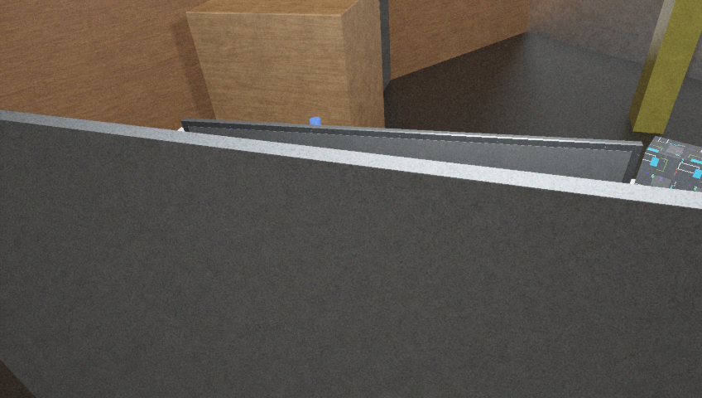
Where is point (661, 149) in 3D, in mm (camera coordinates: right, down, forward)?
(510, -81, 756)

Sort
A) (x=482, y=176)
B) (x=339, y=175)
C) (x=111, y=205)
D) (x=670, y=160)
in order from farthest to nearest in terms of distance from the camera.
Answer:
(x=670, y=160), (x=111, y=205), (x=339, y=175), (x=482, y=176)

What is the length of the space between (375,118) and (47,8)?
1.775 m

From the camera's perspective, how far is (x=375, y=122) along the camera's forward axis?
2.414 meters

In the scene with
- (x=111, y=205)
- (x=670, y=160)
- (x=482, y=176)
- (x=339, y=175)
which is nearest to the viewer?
(x=482, y=176)

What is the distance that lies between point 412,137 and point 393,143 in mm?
26

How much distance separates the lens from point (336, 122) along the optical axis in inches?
82.02

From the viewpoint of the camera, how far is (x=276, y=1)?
202.0 centimetres

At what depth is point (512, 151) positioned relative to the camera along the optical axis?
548mm

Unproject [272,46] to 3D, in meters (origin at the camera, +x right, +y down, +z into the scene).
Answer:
(-0.332, -0.649, 1.959)

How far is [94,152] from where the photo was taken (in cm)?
50.4

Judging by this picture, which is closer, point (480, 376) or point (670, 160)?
point (480, 376)

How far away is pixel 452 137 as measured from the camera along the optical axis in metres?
0.558

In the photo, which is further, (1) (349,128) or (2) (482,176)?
(1) (349,128)

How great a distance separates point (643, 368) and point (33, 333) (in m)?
1.051

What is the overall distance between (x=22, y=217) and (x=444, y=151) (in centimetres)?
59.1

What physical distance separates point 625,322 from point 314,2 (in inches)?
73.34

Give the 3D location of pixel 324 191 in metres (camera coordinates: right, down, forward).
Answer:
(-0.024, -0.007, 0.422)

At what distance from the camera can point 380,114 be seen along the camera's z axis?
2479mm

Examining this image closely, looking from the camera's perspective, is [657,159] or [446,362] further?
[657,159]

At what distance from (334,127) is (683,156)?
571mm

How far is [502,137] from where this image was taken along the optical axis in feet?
1.778

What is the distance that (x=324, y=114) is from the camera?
6.825 feet
